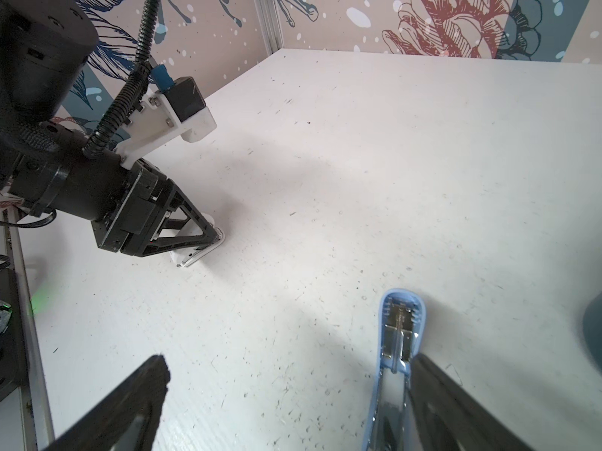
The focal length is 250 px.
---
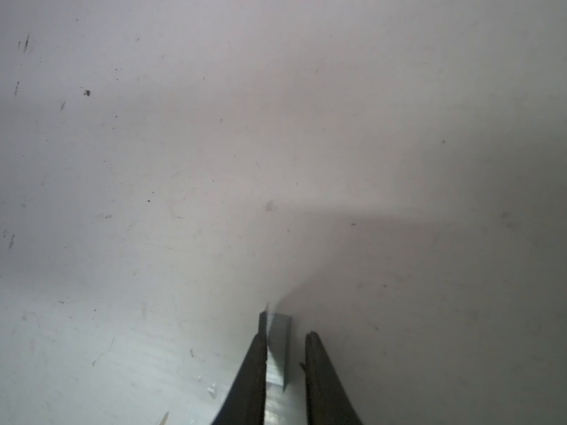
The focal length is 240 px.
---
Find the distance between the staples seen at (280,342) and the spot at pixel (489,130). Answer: 114 millimeters
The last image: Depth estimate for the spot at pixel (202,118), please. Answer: 130 millimeters
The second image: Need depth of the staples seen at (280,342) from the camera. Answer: 102 millimeters
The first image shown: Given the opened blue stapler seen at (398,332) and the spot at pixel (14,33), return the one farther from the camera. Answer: The opened blue stapler seen at (398,332)
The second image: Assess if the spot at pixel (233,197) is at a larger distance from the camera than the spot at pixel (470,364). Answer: Yes
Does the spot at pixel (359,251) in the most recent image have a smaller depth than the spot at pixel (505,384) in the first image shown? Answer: Yes
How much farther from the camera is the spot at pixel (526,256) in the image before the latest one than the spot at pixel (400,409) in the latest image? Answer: 136 millimeters
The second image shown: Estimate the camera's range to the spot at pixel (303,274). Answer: 103 millimeters
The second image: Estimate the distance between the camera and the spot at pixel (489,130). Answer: 90 millimeters
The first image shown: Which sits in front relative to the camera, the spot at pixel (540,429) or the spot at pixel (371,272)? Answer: The spot at pixel (540,429)
